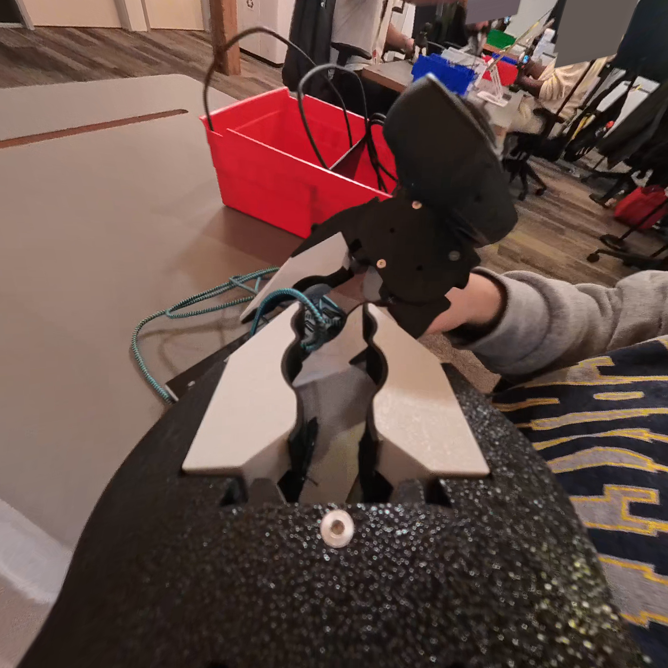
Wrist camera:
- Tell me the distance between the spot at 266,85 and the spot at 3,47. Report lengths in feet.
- 6.8 ft
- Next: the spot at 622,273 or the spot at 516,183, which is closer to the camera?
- The spot at 622,273
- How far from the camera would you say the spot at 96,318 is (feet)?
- 0.8 ft
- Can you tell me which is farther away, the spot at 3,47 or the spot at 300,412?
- The spot at 3,47
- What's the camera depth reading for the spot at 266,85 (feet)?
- 9.9 ft
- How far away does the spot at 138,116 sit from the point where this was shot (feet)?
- 1.6 ft
